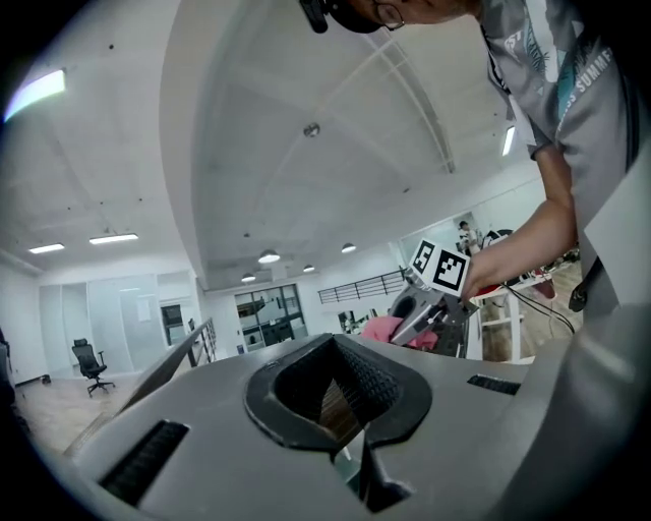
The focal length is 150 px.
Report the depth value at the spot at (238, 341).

602.8 centimeters, roughly.

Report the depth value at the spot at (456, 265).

20.5 centimeters, roughly.

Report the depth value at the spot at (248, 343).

645.8 centimeters, roughly.

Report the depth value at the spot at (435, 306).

21.8 centimeters, roughly.

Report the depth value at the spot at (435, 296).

21.9 centimeters, roughly.

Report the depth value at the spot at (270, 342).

712.3 centimeters, roughly.

